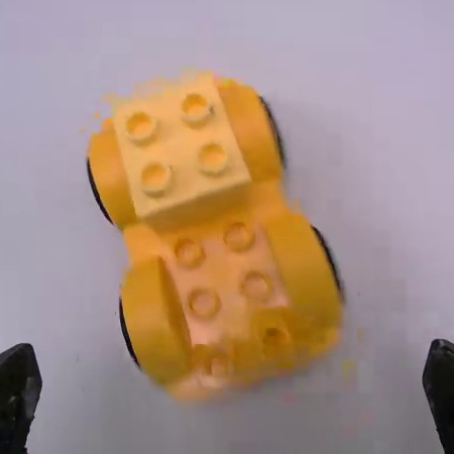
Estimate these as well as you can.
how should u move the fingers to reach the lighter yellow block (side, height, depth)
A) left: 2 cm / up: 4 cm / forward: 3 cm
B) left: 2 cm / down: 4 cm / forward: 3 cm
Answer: A)
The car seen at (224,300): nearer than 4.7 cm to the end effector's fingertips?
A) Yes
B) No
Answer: A)
